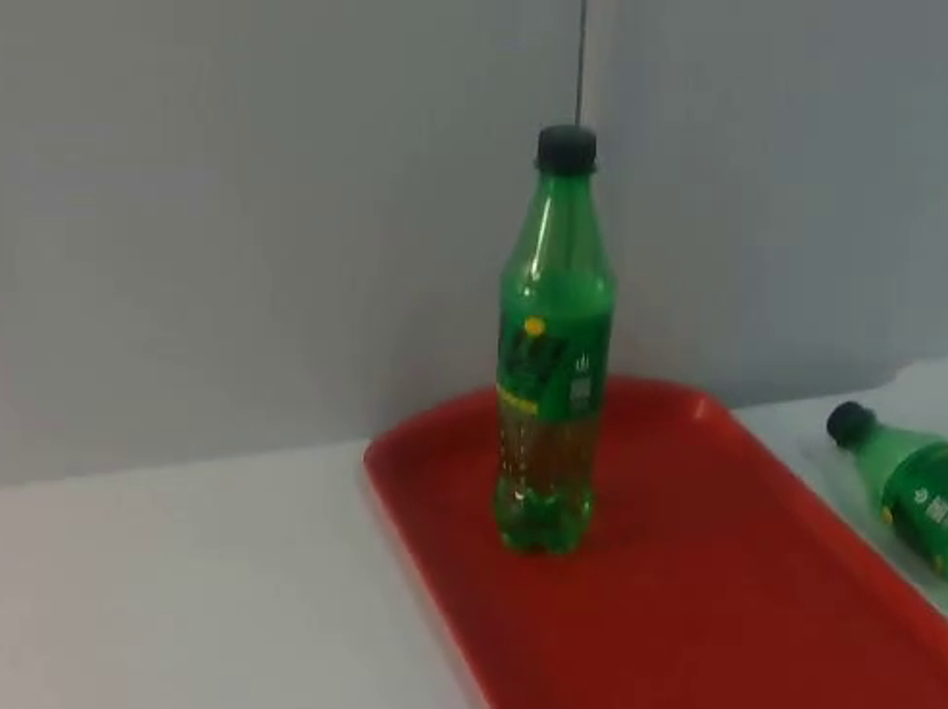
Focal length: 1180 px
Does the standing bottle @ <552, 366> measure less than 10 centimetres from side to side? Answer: yes
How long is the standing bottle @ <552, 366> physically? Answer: approx. 23.7 centimetres
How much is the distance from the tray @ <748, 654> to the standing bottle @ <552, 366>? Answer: approx. 18.3 centimetres
